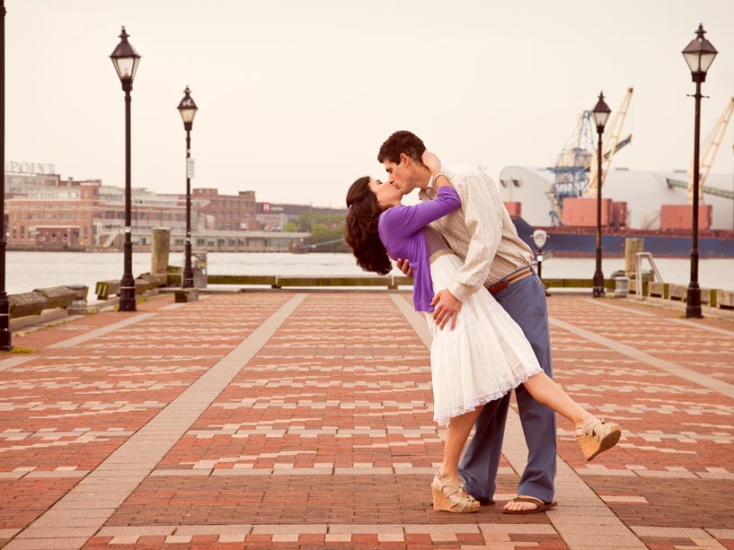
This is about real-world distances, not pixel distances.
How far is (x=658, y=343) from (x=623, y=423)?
7.34 m

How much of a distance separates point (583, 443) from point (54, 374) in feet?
23.6

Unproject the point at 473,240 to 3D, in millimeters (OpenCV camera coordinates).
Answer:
(489, -156, 4880)

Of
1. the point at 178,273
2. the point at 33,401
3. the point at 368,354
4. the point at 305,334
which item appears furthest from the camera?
the point at 178,273

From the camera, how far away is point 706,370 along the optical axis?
460 inches

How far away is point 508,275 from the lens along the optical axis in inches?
202

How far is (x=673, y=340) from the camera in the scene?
15.5 metres

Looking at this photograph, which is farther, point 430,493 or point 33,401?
point 33,401

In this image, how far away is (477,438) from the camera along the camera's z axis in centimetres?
540

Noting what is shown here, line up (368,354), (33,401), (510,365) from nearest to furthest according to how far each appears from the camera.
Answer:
(510,365) < (33,401) < (368,354)

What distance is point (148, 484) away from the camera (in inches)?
228

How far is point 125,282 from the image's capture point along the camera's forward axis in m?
21.5

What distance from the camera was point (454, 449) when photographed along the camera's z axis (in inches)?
205

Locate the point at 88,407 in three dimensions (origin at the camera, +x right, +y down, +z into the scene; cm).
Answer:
(-225, 107, 857)

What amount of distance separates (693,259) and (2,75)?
1428 centimetres

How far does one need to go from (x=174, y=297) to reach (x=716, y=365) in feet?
53.9

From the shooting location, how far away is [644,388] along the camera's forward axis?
10052 millimetres

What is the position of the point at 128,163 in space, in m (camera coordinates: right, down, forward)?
(-5.08, -2.37, 22.54)

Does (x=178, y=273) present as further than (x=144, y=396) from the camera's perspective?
Yes

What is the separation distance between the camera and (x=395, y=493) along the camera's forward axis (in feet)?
18.3

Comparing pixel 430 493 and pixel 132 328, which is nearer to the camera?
pixel 430 493

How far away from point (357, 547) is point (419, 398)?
4591 mm

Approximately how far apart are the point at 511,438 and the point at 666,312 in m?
16.0
